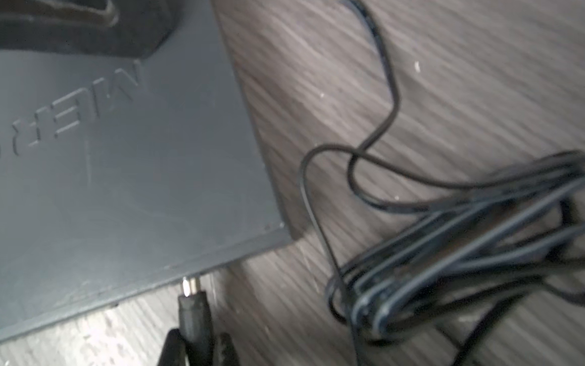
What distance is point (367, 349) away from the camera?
0.098 metres

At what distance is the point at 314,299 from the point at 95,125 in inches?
3.18

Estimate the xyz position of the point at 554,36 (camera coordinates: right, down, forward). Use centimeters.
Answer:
(6.8, -3.8, 10.8)

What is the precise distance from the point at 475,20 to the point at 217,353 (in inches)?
4.41

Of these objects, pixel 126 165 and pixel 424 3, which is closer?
pixel 126 165

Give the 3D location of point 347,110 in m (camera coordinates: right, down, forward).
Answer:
(0.015, -0.021, 0.108)

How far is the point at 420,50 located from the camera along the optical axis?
0.109 meters

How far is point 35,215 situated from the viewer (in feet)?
0.294

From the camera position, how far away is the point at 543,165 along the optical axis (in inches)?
3.95

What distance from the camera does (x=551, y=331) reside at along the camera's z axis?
3.82 inches

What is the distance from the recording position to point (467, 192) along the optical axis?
10.1 cm

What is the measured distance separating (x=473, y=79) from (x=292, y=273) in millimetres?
72

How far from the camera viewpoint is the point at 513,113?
4.14 inches

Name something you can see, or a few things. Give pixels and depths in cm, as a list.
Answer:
- barrel plug (192, 311): 8.4 cm

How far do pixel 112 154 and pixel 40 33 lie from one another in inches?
1.40

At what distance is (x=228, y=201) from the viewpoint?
8.4 cm
